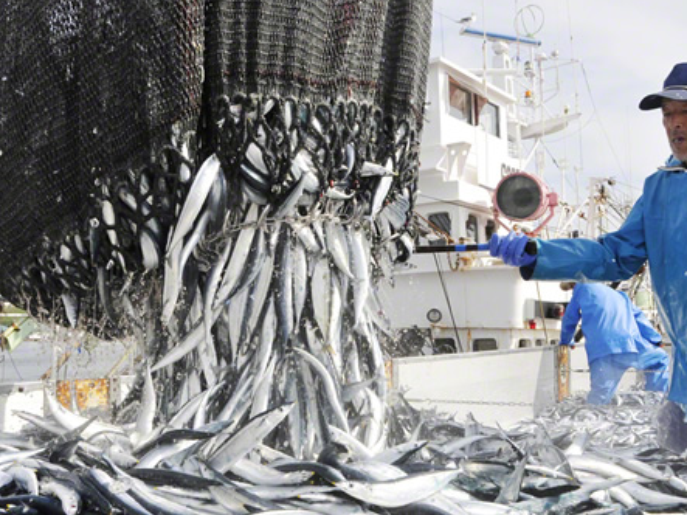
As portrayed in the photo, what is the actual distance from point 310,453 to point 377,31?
171cm

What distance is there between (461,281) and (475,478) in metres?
10.4

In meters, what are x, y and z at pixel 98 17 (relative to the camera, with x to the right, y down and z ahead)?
(-0.87, -0.85, 2.54)

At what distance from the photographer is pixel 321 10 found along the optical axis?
2815 millimetres

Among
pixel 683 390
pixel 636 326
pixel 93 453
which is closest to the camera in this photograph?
pixel 93 453

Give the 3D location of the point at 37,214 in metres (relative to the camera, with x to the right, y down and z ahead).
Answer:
(-1.15, -0.16, 2.69)

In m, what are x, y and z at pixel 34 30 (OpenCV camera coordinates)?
(-1.13, -0.83, 2.61)

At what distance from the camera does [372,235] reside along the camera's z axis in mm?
3256

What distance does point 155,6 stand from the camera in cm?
246

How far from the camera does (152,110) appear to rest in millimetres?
2488

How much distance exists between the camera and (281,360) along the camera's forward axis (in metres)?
2.86

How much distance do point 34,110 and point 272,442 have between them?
5.04 feet

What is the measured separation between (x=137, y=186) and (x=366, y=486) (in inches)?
50.5

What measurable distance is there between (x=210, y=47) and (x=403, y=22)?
95cm

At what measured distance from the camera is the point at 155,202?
2.57 m

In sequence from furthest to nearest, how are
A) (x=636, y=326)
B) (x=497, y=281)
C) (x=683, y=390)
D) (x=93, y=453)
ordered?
(x=497, y=281) > (x=636, y=326) > (x=683, y=390) > (x=93, y=453)

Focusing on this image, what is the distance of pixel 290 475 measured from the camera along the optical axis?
2308mm

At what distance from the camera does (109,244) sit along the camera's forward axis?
8.68ft

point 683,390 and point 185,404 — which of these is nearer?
point 185,404

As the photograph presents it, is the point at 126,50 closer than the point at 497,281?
Yes

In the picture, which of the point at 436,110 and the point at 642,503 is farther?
the point at 436,110

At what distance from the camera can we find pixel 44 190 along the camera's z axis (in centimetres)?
265

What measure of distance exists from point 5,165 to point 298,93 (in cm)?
115
